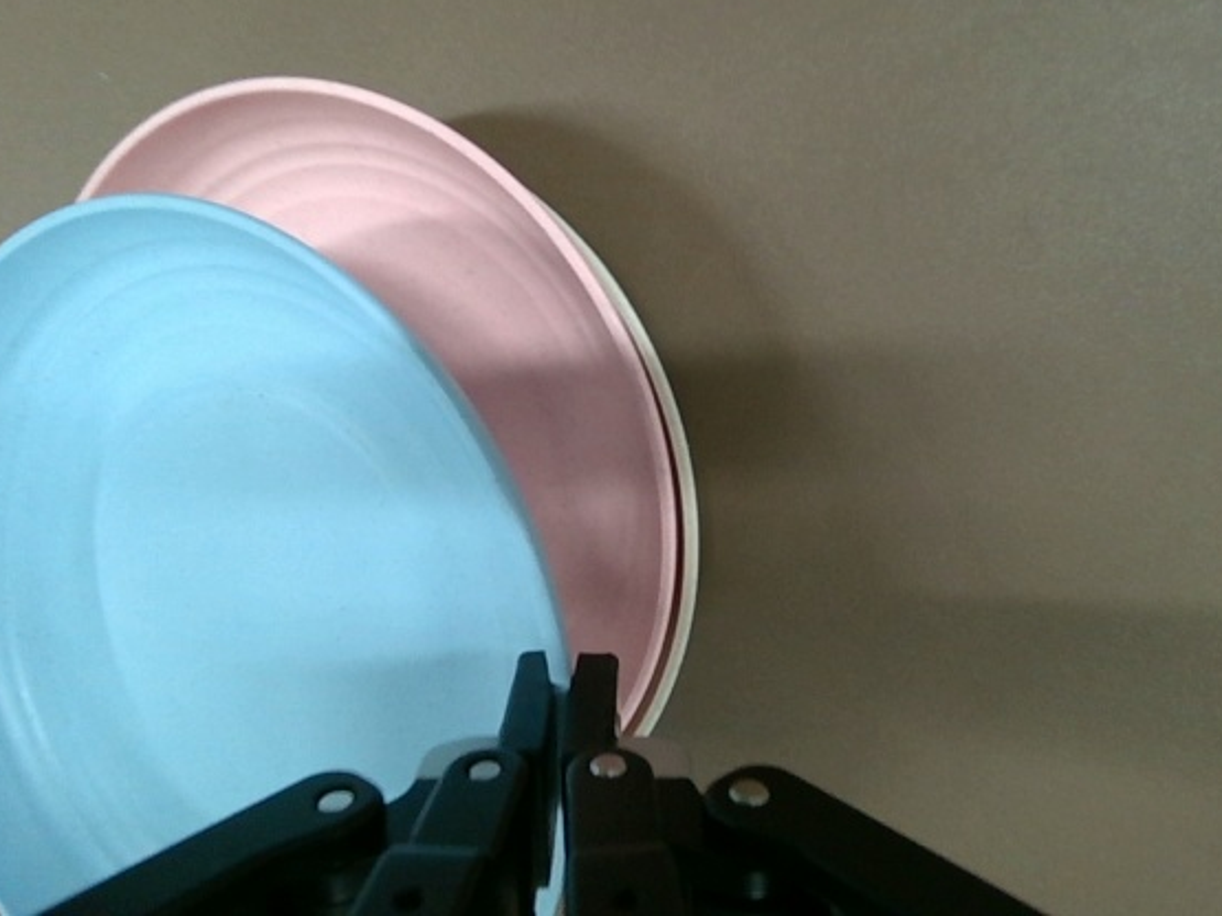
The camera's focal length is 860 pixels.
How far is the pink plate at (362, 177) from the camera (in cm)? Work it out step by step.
Actual size ≈ 16.8 cm
Edge pixels: (202, 93), (695, 572)
Size in pixels = sqrt((695 - 202)^2 + (572 - 93)^2) = 687 px
Depth = focal length * actual size / size in pixels = 860 * 16.8 / 687 = 21.0 cm
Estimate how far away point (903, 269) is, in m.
0.198
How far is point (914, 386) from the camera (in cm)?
20.0
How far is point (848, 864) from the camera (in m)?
0.095
